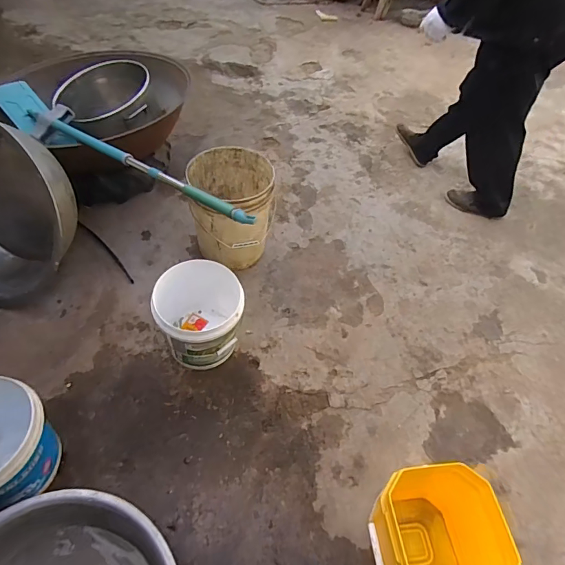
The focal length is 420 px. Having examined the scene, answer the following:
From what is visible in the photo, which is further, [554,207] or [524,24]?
[554,207]

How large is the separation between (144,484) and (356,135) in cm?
192.1

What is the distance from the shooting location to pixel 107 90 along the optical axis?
172.2 cm

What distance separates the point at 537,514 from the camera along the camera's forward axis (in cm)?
119.2

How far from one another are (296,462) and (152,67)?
5.206 ft

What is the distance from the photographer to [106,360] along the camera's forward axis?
1364 mm

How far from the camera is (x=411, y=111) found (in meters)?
2.51

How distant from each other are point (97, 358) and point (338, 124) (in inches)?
68.66

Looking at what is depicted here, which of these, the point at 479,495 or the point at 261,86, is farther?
the point at 261,86

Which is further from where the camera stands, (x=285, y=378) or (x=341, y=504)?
(x=285, y=378)

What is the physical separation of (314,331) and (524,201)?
1.30 meters

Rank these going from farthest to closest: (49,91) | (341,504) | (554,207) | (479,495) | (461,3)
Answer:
(554,207) > (49,91) > (461,3) > (341,504) > (479,495)

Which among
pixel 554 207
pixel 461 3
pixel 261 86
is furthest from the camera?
pixel 261 86

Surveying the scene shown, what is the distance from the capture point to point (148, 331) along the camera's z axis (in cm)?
141.9

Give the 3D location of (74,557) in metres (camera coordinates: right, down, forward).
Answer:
(-0.482, 0.633, 1.008)

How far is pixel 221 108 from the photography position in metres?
2.31

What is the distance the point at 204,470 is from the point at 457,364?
0.89 metres

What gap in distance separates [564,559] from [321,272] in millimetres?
1059

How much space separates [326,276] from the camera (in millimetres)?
1626

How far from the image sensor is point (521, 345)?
1.54 m

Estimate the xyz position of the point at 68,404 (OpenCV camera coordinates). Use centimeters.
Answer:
(-63.8, 36.1, 126.3)

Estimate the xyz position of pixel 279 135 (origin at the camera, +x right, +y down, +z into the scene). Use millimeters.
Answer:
(-15, -793, 2192)

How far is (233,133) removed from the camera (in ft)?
7.02
